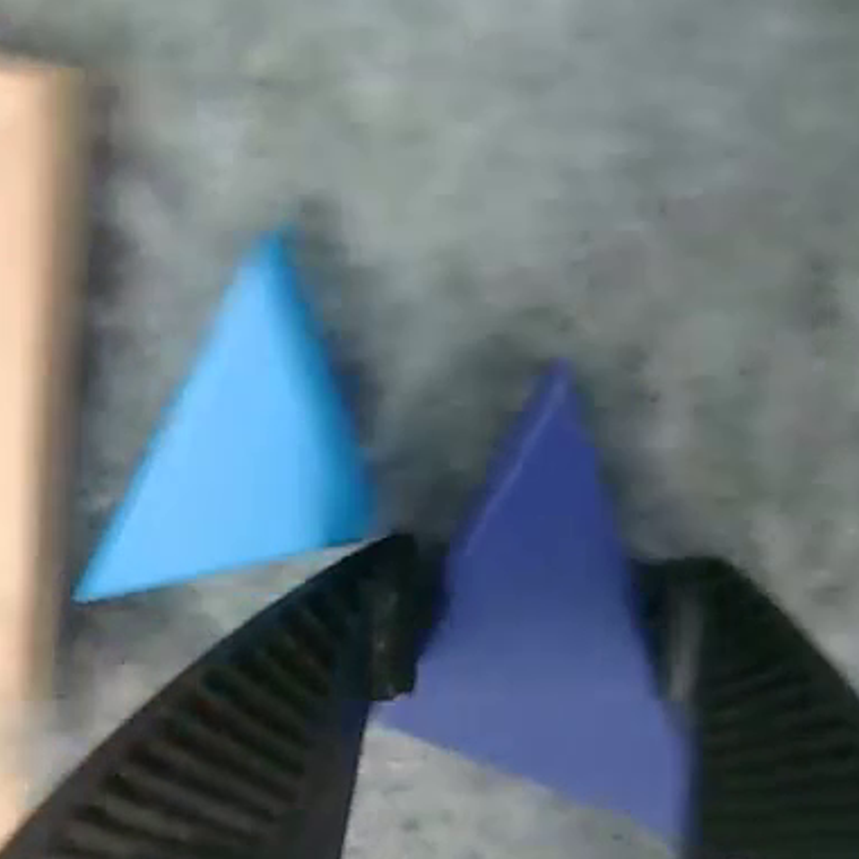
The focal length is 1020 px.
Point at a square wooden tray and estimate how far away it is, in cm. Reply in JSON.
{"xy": [19, 322], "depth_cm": 9.8}
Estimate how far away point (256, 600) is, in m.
0.123
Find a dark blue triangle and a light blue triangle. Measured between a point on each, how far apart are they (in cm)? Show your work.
Dark blue triangle: at (543, 649), depth ≈ 11.4 cm
Light blue triangle: at (240, 466), depth ≈ 10.6 cm
Difference in the image plane ≈ 3.8 cm
Depth difference = 11.4 - 10.6 = 0.8 cm
Straight-line distance = sqrt(difference in the image plane^2 + depth difference^2) = sqrt(3.8^2 + 0.8^2) = 3.9 cm
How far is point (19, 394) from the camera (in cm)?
10.2
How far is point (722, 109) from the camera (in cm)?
9.8
